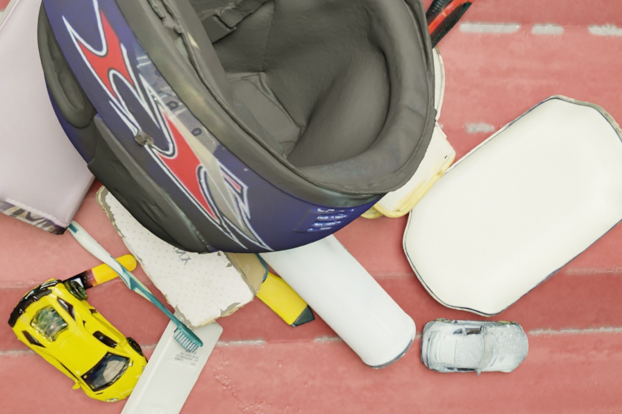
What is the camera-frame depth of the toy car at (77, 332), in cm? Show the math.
Edges: (26, 293), (133, 388)
Actual span across the view ≈ 14.0 cm
Apparent span = √((133 - 26)² + (388 - 293)²) = 143 px
Focal length ≈ 640 px
Depth = focal length · actual span / apparent span = 640 · 14.0 / 143 = 62.7 cm
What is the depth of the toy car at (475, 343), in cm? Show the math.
Edges: (421, 344), (528, 349)
Actual span across the view ≈ 11.4 cm
Apparent span = √((528 - 421)² + (349 - 344)²) = 107 px
Depth = focal length · actual span / apparent span = 640 · 11.4 / 107 = 68.2 cm
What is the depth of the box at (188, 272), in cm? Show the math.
Edges: (96, 198), (265, 273)
Actual span across the view ≈ 17.8 cm
Apparent span = √((265 - 96)² + (273 - 198)²) = 185 px
Depth = focal length · actual span / apparent span = 640 · 17.8 / 185 = 61.6 cm
